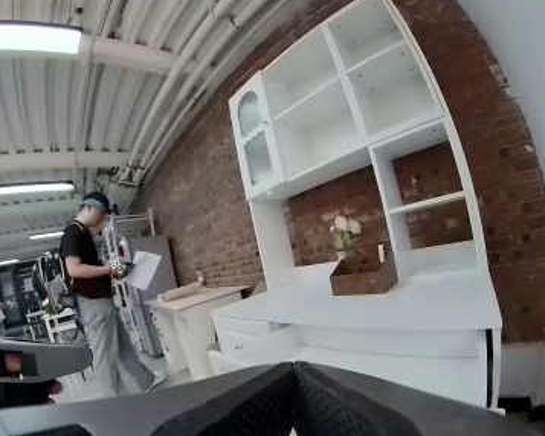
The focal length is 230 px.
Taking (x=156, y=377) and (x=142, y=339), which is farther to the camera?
(x=142, y=339)

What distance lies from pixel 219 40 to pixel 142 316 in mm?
2833

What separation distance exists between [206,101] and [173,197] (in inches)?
49.26

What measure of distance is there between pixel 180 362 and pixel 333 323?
6.964ft

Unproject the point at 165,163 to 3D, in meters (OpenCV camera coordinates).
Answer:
(-1.432, -0.746, 2.999)

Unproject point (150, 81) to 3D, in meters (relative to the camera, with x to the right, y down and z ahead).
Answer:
(-1.286, -1.456, 2.177)

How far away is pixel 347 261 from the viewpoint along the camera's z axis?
2.732 ft

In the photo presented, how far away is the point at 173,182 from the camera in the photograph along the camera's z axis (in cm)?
281.9

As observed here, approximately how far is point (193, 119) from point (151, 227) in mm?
1810

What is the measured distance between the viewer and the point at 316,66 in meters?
1.138

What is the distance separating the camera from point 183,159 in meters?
2.578

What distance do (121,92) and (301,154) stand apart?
7.544ft

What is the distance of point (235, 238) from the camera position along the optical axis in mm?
1927

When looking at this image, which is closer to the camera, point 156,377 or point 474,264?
point 474,264

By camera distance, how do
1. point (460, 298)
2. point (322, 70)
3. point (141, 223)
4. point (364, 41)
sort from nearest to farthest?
point (460, 298), point (364, 41), point (322, 70), point (141, 223)

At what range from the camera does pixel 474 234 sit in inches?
21.46

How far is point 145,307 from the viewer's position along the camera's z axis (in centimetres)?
243.9

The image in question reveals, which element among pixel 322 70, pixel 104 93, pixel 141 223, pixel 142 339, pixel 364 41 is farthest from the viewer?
pixel 141 223

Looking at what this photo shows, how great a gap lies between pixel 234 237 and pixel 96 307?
1.192 m

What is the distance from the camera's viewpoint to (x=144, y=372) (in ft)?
5.130

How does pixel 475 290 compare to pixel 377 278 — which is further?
pixel 377 278

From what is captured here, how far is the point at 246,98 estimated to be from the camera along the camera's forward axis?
125.6 centimetres

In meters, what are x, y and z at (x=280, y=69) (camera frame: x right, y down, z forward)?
(0.029, -0.797, 1.149)
